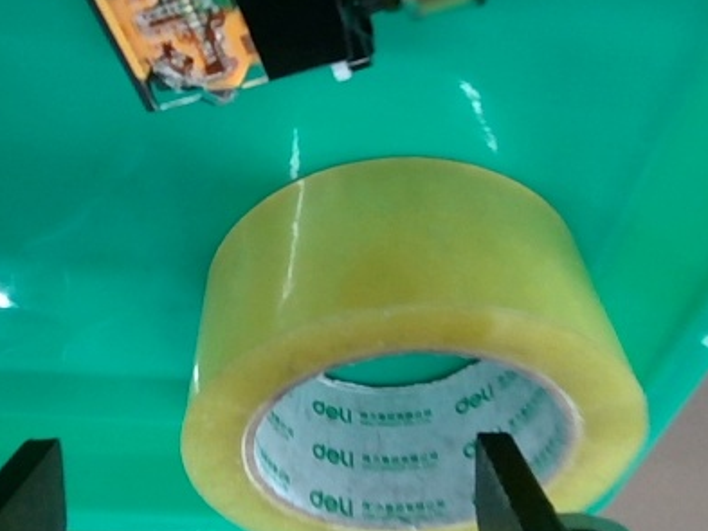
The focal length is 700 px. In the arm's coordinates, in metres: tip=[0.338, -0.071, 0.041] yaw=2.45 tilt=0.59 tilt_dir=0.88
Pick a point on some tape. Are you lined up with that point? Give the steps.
Tape: pixel (433, 269)
Spot straight below the gripper: (274, 433)
Gap right in the image ≈ 0.036 m
Gap up in the image ≈ 0.041 m
Image right, in the arm's axes = (cos(yaw), sin(yaw)) = (cos(2.45), sin(2.45)) = (-0.770, 0.638)
Image up, in the arm's axes = (-sin(yaw), cos(yaw)) = (-0.638, -0.770)
Move = gap right × image right + gap up × image up = 0.036 × (-0.770, 0.638) + 0.041 × (-0.638, -0.770) = (-0.054, -0.009) m
Goal = tip + move = (0.338, -0.071) + (-0.054, -0.009) = (0.284, -0.080) m
Distance to move = √((-0.054)² + (-0.009)²) = 0.055 m
Lined up (within 0.02 m)? 0.055 ≥ 0.02, so no
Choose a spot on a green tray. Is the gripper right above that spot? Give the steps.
Green tray: pixel (669, 65)
Spot straight below the gripper: (274, 433)
Gap right in the image ≈ 0.090 m
Gap up in the image ≈ 0.073 m
Image right, in the arm's axes = (cos(yaw), sin(yaw)) = (cos(2.45), sin(2.45)) = (-0.770, 0.638)
Image up, in the arm's axes = (-sin(yaw), cos(yaw)) = (-0.638, -0.770)
Move = gap right × image right + gap up × image up = 0.090 × (-0.770, 0.638) + 0.073 × (-0.638, -0.770) = (-0.116, 0.001) m
Goal = tip + move = (0.338, -0.071) + (-0.116, 0.001) = (0.222, -0.070) m
Distance to move = √((-0.116)² + 0.001²) = 0.116 m
Lined up (within 0.02 m)? 0.116 ≥ 0.02, so no
